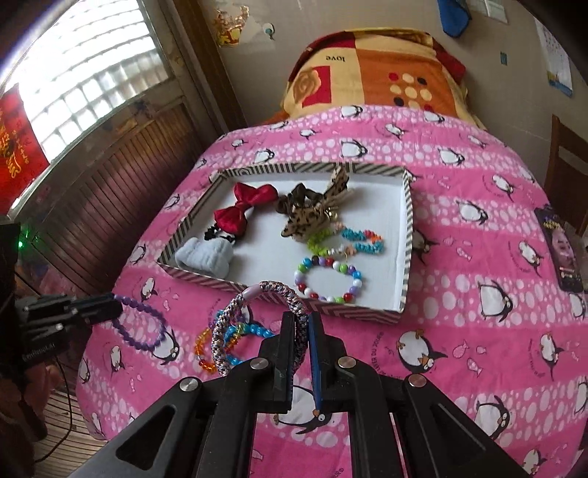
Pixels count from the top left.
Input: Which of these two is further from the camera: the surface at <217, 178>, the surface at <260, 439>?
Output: The surface at <217, 178>.
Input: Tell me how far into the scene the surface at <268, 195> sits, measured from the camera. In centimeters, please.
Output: 33.6 centimetres.
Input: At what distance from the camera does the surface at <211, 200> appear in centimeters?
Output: 38.4 centimetres.
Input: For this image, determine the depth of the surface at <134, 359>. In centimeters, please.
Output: 24.3 centimetres.
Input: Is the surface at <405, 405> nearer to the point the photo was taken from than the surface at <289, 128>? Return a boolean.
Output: True
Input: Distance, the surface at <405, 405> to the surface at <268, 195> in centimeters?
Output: 32.5 centimetres.
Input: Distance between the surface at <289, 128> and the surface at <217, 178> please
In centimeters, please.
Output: 24.1 centimetres.
